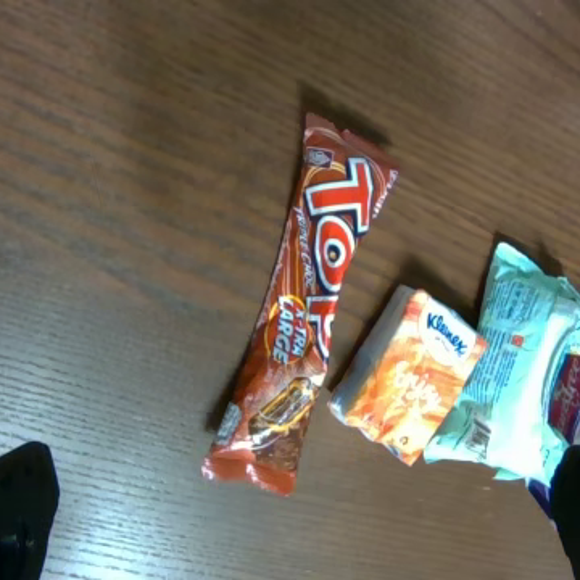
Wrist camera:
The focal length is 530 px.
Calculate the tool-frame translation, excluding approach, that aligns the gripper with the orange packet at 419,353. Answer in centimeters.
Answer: Right 5.6 centimeters and down 6.2 centimeters
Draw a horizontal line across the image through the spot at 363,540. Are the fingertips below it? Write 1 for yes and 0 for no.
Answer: 0
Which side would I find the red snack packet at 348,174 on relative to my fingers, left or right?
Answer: Right
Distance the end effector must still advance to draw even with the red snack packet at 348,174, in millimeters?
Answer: 157 millimeters
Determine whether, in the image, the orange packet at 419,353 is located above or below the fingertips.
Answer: Above
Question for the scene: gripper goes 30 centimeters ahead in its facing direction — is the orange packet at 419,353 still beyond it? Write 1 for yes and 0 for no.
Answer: 0
